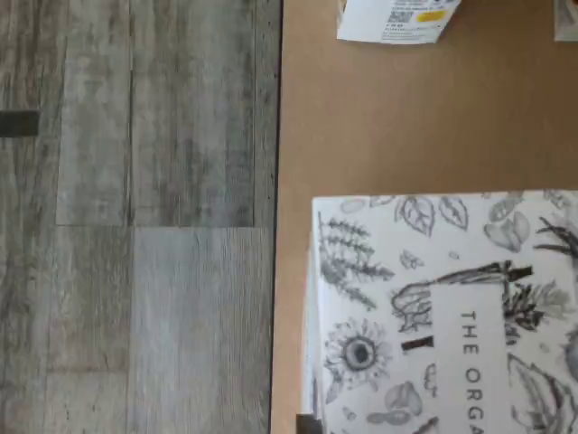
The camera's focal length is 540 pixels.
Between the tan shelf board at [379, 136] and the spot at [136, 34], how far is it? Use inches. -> 7.9 inches
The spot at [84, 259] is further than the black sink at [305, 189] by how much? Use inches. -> I can't see the black sink here.
